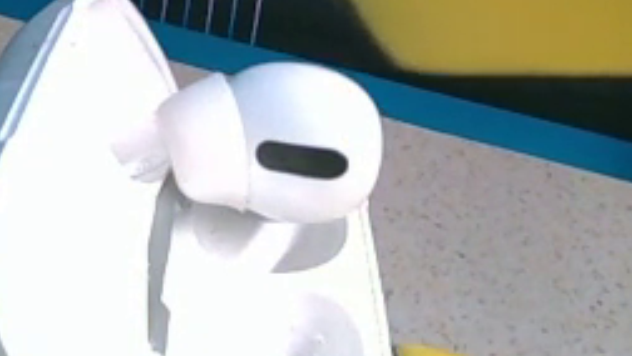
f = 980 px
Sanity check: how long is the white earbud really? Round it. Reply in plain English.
I'd guess 2 cm.
